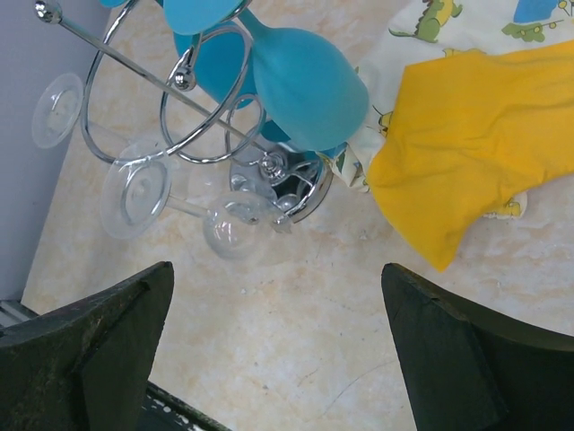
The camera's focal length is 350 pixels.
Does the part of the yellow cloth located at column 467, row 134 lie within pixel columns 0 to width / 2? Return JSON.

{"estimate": "no"}

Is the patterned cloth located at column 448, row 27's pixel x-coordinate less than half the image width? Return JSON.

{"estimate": "no"}

